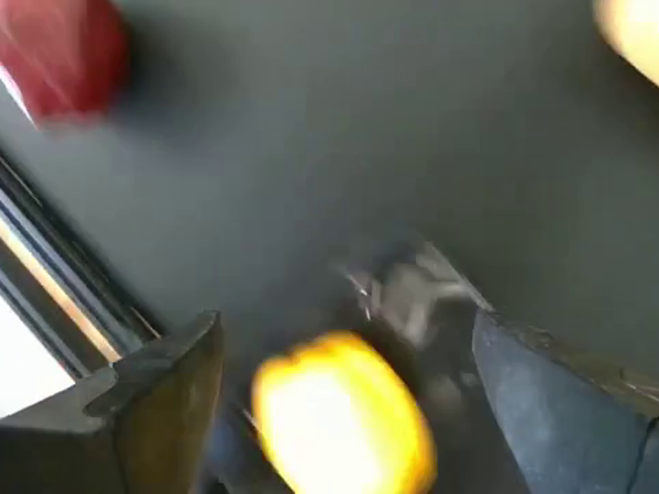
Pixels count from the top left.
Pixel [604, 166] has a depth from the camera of 22.9 cm.
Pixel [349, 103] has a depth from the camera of 25.7 cm.
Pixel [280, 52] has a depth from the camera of 26.0 cm.
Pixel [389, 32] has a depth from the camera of 24.4 cm.
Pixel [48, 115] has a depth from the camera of 25.3 cm.
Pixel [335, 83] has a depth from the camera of 25.6 cm.
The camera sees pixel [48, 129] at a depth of 31.2 cm.
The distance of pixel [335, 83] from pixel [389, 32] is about 3.9 cm.
